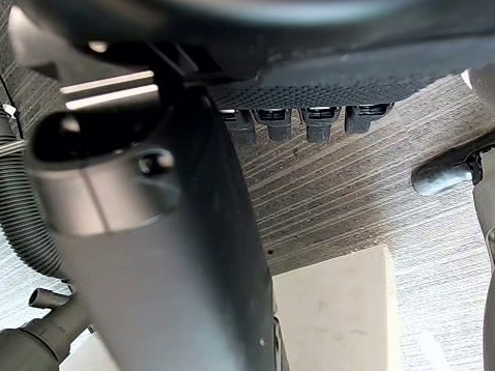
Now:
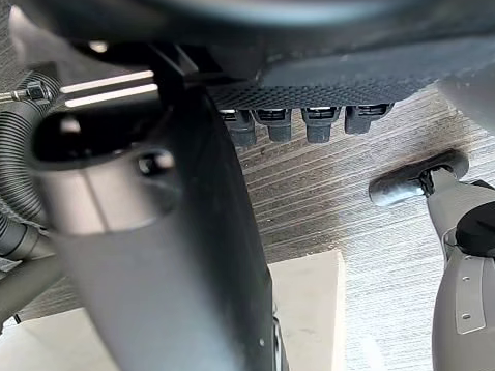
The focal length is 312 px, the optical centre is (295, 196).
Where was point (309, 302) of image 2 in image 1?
[357, 301]
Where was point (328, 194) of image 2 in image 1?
[368, 188]
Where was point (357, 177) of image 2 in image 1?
[398, 167]
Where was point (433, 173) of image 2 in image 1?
[483, 155]
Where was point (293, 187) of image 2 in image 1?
[330, 184]
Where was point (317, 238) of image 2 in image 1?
[360, 235]
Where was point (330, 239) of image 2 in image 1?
[375, 235]
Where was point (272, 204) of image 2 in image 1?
[310, 204]
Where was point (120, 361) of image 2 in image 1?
on the gripper
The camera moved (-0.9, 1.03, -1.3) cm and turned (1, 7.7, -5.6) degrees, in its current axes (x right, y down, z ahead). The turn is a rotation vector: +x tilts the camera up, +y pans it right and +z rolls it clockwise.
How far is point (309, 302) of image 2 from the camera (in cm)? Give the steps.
In image 1: (357, 301)
Lens distortion: small
With the camera's turn undone = (357, 301) rotated by (-1, -7.7, 5.6) degrees = (304, 309)
Parallax in y = 309 - 302 = 7 px, too small to triangulate
Depth by eye ~ 60.7 cm
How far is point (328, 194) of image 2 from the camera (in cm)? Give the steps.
In image 1: (368, 188)
Lens distortion: small
With the camera's turn undone = (368, 188) rotated by (-1, -7.7, 5.6) degrees = (325, 199)
Parallax in y = 199 - 194 = 5 px, too small to triangulate
Depth by eye ~ 72.3 cm
